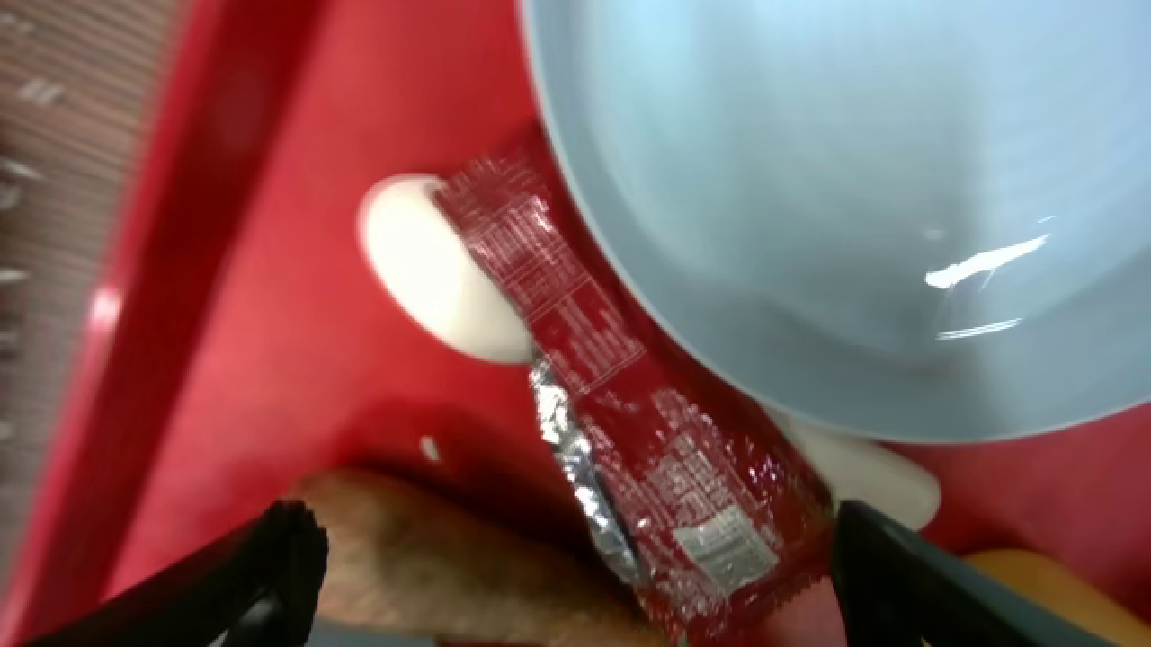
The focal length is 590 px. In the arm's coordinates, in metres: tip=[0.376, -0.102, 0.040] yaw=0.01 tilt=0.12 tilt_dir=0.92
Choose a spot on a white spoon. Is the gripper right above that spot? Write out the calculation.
White spoon: pixel (441, 286)
Spot straight below the gripper: (561, 436)
Error right in the picture: about -0.024 m
Error up in the picture: about 0.030 m
Picture right, in the arm's axes = (cos(yaw), sin(yaw)) = (cos(0.01), sin(0.01)) = (1.000, 0.010)
Picture up, in the arm's axes = (-sin(yaw), cos(yaw)) = (-0.010, 1.000)
Move = error right * picture right + error up * picture up = -0.024 * (1.000, 0.010) + 0.030 * (-0.010, 1.000) = (-0.024, 0.030) m
Goal = tip + move = (0.376, -0.102) + (-0.024, 0.030) = (0.352, -0.072) m
Distance to move = sqrt((-0.024)^2 + 0.030^2) = 0.038 m
Lined up (within 0.02 m)? 0.038 >= 0.02, so no
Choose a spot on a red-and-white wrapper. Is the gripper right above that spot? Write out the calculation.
Red-and-white wrapper: pixel (628, 432)
Spot straight below the gripper: (561, 436)
Error right in the picture: about 0.014 m
Error up in the picture: about 0.002 m
Picture right, in the arm's axes = (cos(yaw), sin(yaw)) = (cos(0.01), sin(0.01)) = (1.000, 0.010)
Picture up, in the arm's axes = (-sin(yaw), cos(yaw)) = (-0.010, 1.000)
Move = error right * picture right + error up * picture up = 0.014 * (1.000, 0.010) + 0.002 * (-0.010, 1.000) = (0.014, 0.002) m
Goal = tip + move = (0.376, -0.102) + (0.014, 0.002) = (0.390, -0.100) m
Distance to move = sqrt(0.014^2 + 0.002^2) = 0.014 m
Lined up (within 0.02 m)? 0.014 < 0.02, so yes
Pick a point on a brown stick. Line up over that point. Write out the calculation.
Brown stick: pixel (450, 558)
Spot straight below the gripper: (561, 436)
Error right in the picture: about -0.024 m
Error up in the picture: about -0.031 m
Picture right, in the arm's axes = (cos(yaw), sin(yaw)) = (cos(0.01), sin(0.01)) = (1.000, 0.010)
Picture up, in the arm's axes = (-sin(yaw), cos(yaw)) = (-0.010, 1.000)
Move = error right * picture right + error up * picture up = -0.024 * (1.000, 0.010) + (-0.031) * (-0.010, 1.000) = (-0.024, -0.031) m
Goal = tip + move = (0.376, -0.102) + (-0.024, -0.031) = (0.352, -0.133) m
Distance to move = sqrt((-0.024)^2 + (-0.031)^2) = 0.039 m
Already lined up (within 0.02 m)? 0.039 >= 0.02, so no
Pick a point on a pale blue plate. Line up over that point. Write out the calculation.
Pale blue plate: pixel (846, 198)
Spot straight below the gripper: (561, 436)
Error right in the picture: about 0.062 m
Error up in the picture: about 0.048 m
Picture right, in the arm's axes = (cos(yaw), sin(yaw)) = (cos(0.01), sin(0.01)) = (1.000, 0.010)
Picture up, in the arm's axes = (-sin(yaw), cos(yaw)) = (-0.010, 1.000)
Move = error right * picture right + error up * picture up = 0.062 * (1.000, 0.010) + 0.048 * (-0.010, 1.000) = (0.062, 0.049) m
Goal = tip + move = (0.376, -0.102) + (0.062, 0.049) = (0.438, -0.053) m
Distance to move = sqrt(0.062^2 + 0.049^2) = 0.079 m
Already lined up (within 0.02 m)? 0.079 >= 0.02, so no
